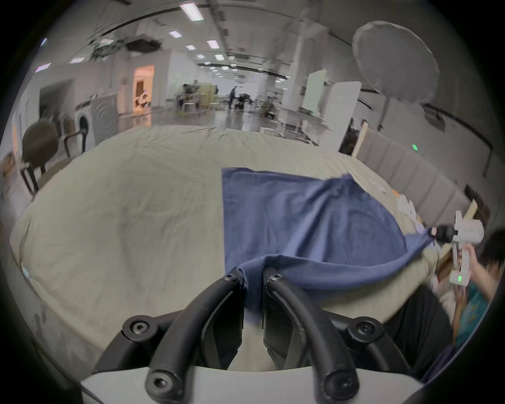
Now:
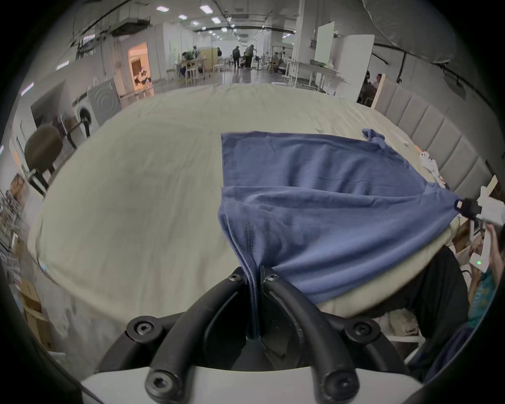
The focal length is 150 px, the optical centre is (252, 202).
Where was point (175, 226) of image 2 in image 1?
[164, 277]
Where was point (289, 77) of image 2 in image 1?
[277, 123]
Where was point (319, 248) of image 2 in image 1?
hidden
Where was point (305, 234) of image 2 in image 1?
hidden
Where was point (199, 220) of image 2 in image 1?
[186, 274]
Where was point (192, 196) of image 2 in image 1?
[180, 250]
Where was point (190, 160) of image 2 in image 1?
[179, 212]
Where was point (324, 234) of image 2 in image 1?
hidden
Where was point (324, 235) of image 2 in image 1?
hidden
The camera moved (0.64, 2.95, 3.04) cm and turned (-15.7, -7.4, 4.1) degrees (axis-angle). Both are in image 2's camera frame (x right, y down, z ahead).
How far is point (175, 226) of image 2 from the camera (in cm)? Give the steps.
Match in image 1: (164, 277)
Lens distortion: too large to triangulate
Depth ≈ 17.8 cm
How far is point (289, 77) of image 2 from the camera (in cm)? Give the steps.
Match in image 1: (277, 123)
Lens distortion: too large to triangulate
Depth ≈ 394.8 cm
